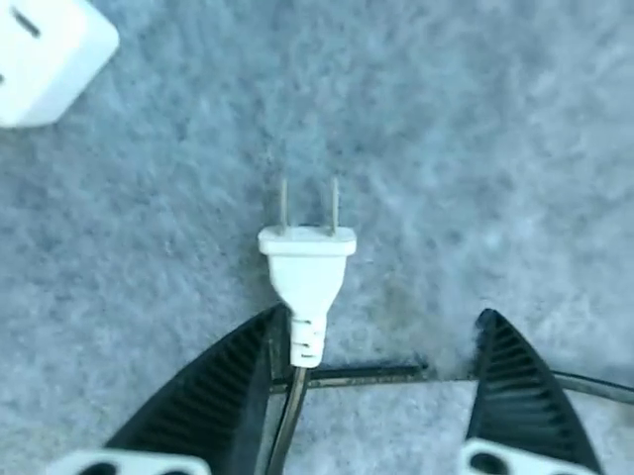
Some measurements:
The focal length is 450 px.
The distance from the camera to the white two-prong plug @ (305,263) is 109 mm.
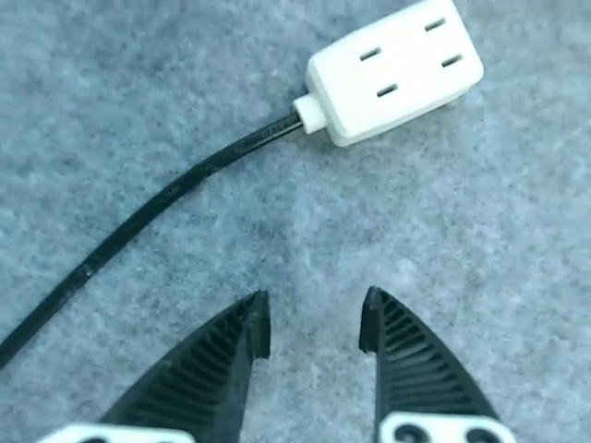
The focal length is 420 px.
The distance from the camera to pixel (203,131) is 131 mm.
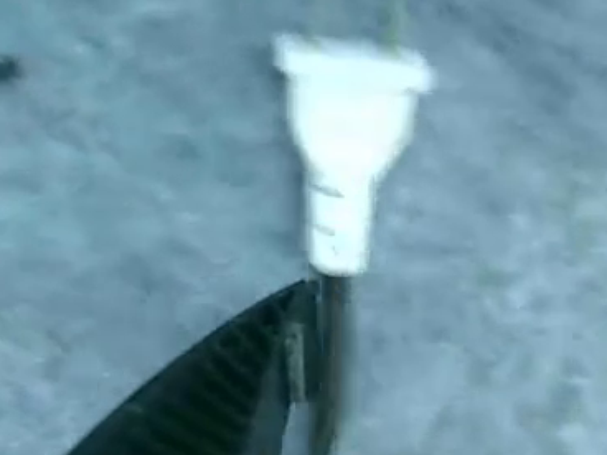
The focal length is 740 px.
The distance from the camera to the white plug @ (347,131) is 126 mm.
